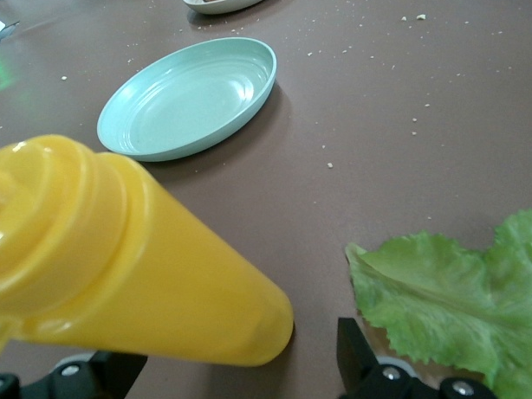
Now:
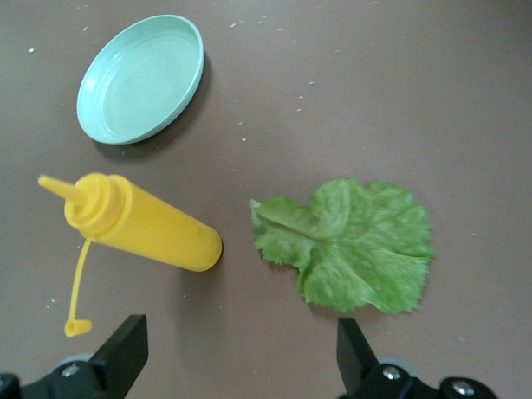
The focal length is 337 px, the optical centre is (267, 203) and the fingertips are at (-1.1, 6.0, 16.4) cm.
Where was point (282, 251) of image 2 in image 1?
[429, 337]
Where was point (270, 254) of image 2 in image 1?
[402, 342]
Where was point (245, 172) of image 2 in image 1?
[334, 206]
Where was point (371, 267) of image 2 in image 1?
out of view
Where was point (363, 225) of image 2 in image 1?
out of view
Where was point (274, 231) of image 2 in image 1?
[397, 299]
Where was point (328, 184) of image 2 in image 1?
[527, 214]
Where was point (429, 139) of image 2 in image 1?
out of view
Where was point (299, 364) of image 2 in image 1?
out of view
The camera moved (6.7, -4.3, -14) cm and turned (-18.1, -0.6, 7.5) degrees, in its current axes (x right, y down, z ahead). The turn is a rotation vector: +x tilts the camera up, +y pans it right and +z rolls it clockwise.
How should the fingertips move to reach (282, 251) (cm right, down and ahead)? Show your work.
Same point in image 1: (429, 337)
Lens distortion: small
Without the rotation = (429, 337) rotated by (18.1, 0.6, -7.5) degrees = (432, 204)
Parallax in x = 432 − 282 = 150 px
Pixels from centre = 432 − 267 = 165 px
Depth = (focal length × move right − pixels from centre × move ahead) ÷ parallax = (337 × 6.7 − 165 × (-14)) ÷ 150 = (2257.9 − (-2310)) ÷ 150 = 4567.9 ÷ 150 = 30.5 cm
Right of the camera = (x − centre x) × depth ÷ focal length = (282 − 267) × 30.5 ÷ 337 = 1.4 cm
Down from the camera = (y − centre y) × depth ÷ focal length = (251 − 203) × 30.5 ÷ 337 = 4.3 cm
Offset = (right, down, depth) − fingertips = (1.4, 4.3, 30.5) − (-1.1, 6.0, 16.4) = (2.5, -1.7, 14.1) cm
If I closed now, would that point be between the fingertips? no
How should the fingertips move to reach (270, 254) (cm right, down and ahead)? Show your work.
Same point in image 1: (402, 342)
Lens distortion: small
Without the rotation = (402, 342) rotated by (18.1, 0.6, -7.5) degrees = (406, 212)
Parallax in x = 406 − 270 = 136 px
Pixels from centre = 406 − 267 = 139 px
Depth = (focal length × move right − pixels from centre × move ahead) ÷ parallax = (337 × 6.7 − 139 × (-14)) ÷ 136 = (2257.9 − (-1946)) ÷ 136 = 4203.9 ÷ 136 = 30.9 cm
Right of the camera = (x − centre x) × depth ÷ focal length = (270 − 267) × 30.9 ÷ 337 = 0.3 cm
Down from the camera = (y − centre y) × depth ÷ focal length = (254 − 203) × 30.9 ÷ 337 = 4.7 cm
Offset = (right, down, depth) − fingertips = (0.3, 4.7, 30.9) − (-1.1, 6.0, 16.4) = (1.4, -1.3, 14.5) cm
If I closed now, would that point be between the fingertips? no
